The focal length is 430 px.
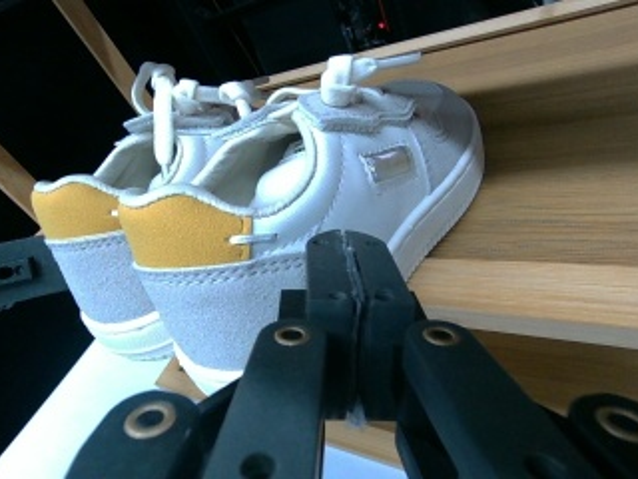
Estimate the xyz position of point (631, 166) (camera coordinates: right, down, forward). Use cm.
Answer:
(10.9, -2.6, 15.5)

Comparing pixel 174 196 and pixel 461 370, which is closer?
pixel 461 370

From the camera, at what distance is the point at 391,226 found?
13.0 cm

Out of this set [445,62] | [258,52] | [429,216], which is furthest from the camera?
[258,52]

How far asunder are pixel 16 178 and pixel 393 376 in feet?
1.095

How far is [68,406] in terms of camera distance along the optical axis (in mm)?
459

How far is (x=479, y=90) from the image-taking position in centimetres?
23.0

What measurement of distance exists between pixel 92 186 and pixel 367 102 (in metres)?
0.099

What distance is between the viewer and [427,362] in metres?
0.064

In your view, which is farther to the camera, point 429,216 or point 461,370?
point 429,216

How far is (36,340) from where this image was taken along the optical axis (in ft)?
3.408

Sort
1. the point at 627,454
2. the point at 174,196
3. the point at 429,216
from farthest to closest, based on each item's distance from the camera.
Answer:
the point at 429,216 > the point at 174,196 > the point at 627,454

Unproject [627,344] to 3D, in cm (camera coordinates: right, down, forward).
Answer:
(8.1, 2.8, 11.6)

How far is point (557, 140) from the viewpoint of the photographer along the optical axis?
0.590 ft

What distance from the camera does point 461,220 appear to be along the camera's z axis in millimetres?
167

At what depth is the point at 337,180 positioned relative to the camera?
0.115 meters

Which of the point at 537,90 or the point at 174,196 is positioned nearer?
the point at 174,196

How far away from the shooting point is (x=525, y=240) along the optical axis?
0.149m

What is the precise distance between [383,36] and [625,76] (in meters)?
1.962

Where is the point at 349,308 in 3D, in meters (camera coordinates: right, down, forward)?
(0.005, 0.012, 0.077)

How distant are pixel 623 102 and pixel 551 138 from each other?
3.2 centimetres

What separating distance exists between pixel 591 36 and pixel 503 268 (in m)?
0.165
